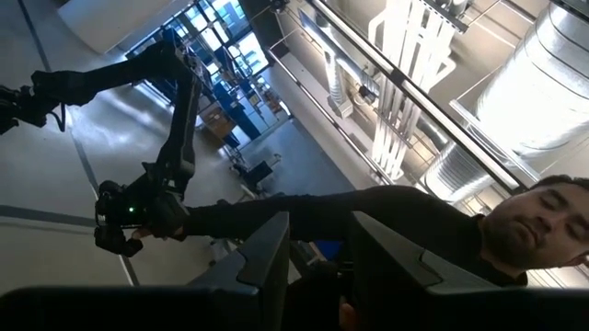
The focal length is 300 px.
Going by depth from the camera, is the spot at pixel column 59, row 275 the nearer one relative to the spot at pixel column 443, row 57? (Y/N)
Y
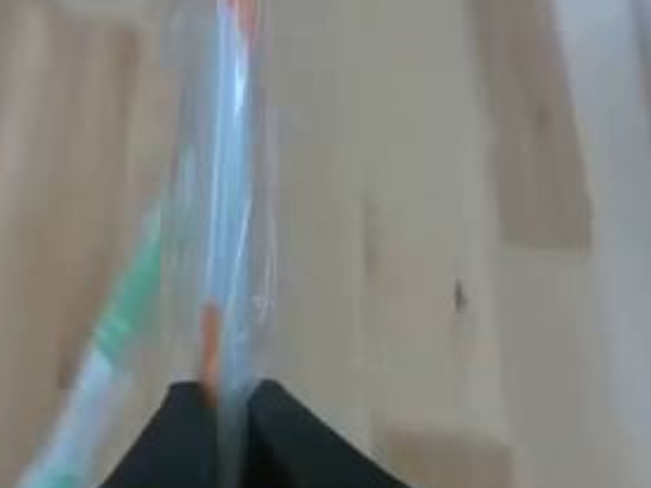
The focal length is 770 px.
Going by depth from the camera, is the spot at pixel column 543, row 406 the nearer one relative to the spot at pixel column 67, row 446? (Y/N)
N
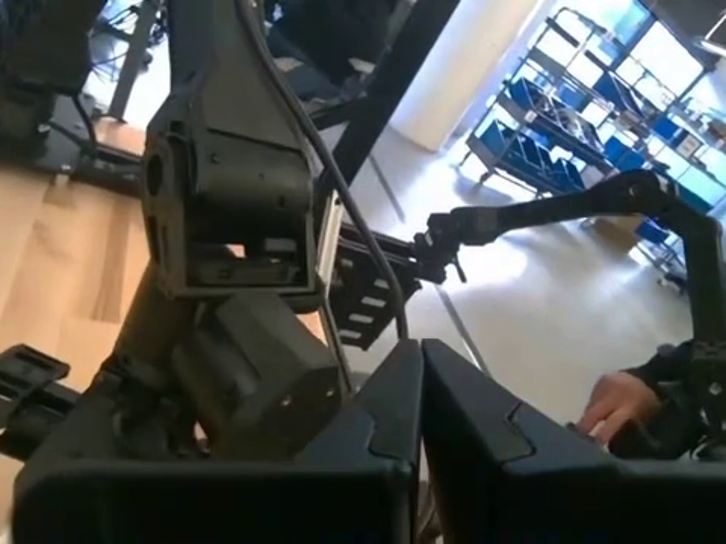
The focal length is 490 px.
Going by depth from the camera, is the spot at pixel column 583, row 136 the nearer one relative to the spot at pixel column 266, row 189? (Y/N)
N
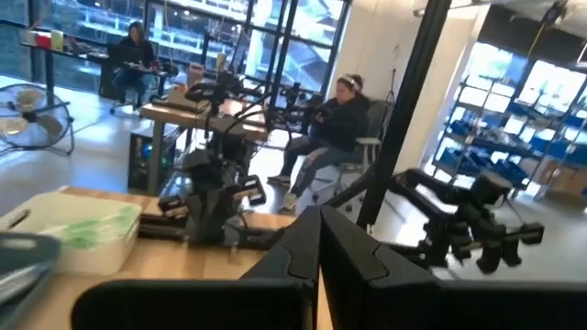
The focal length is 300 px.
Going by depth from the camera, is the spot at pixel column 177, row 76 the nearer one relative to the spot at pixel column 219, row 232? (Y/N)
N
